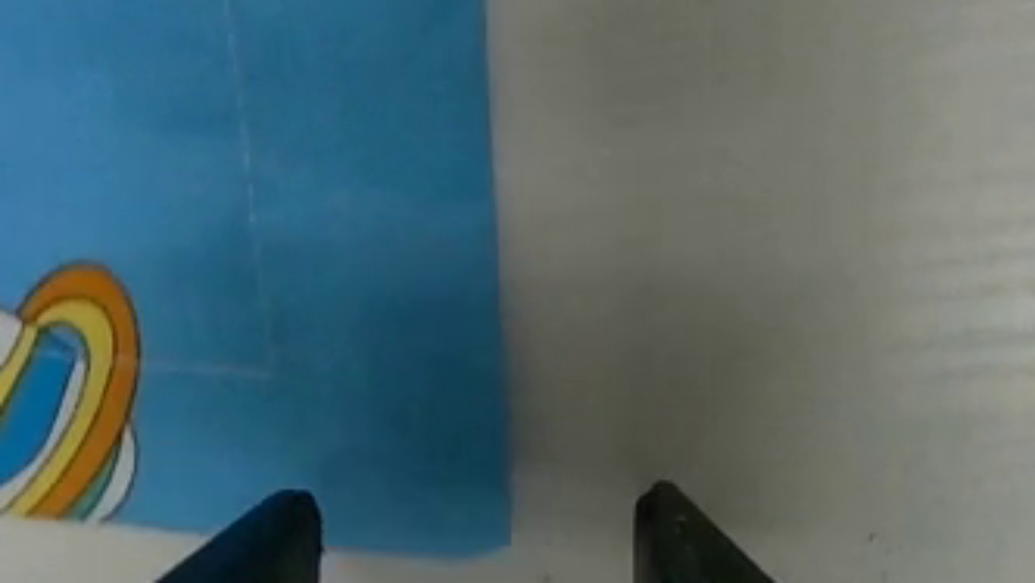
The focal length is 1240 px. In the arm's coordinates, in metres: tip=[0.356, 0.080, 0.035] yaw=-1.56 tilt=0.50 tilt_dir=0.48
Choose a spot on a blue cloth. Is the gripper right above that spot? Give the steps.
Blue cloth: at (1, 110)
Going straight down, the gripper lands at: (494, 475)
Offset right in the picture: about -0.060 m
Offset up in the picture: about 0.046 m
Picture right, in the arm's axes = (cos(yaw), sin(yaw)) = (cos(-1.56), sin(-1.56)) = (0.011, -1.000)
Picture up, in the arm's axes = (-sin(yaw), cos(yaw)) = (1.000, 0.011)
Move = offset right * picture right + offset up * picture up = -0.060 * (0.011, -1.000) + 0.046 * (1.000, 0.011) = (0.045, 0.061) m
New position = tip + move = (0.356, 0.080) + (0.045, 0.061) = (0.401, 0.141) m
Distance to move = sqrt(0.045^2 + 0.061^2) = 0.076 m
Lined up (within 0.02 m)? 0.076 >= 0.02, so no
